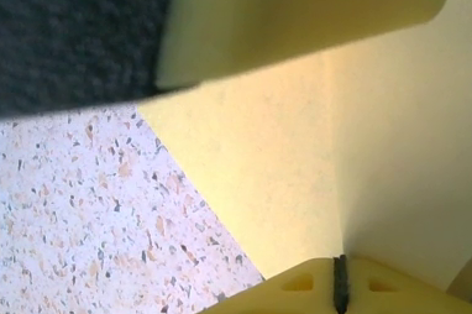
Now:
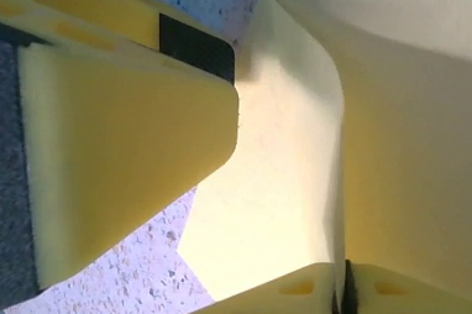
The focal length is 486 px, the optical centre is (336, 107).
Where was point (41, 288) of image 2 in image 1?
moved
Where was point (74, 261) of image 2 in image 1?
moved
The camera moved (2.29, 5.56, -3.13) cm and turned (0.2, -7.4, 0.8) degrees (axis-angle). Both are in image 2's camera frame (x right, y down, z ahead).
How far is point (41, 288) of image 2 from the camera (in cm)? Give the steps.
Same point in image 1: it moved, so can't triangulate
Depth by eye ≈ 6.8 cm
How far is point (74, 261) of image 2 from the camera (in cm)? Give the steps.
Same point in image 1: it moved, so can't triangulate
Depth by eye ≈ 6.9 cm
